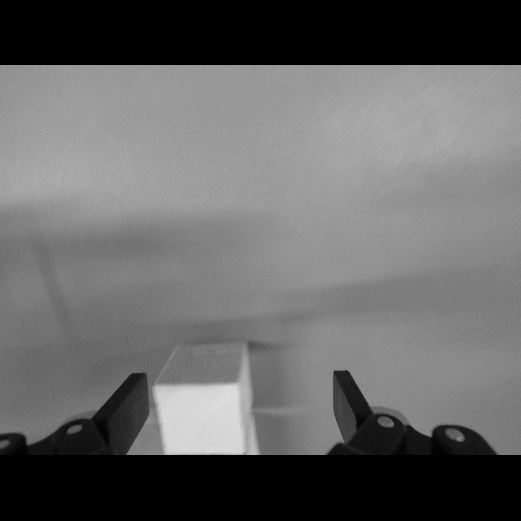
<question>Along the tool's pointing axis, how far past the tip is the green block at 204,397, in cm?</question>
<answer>4.6 centimetres</answer>
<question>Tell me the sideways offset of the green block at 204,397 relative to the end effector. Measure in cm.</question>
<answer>left by 2.8 centimetres</answer>
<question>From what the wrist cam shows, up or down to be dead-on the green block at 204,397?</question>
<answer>down</answer>
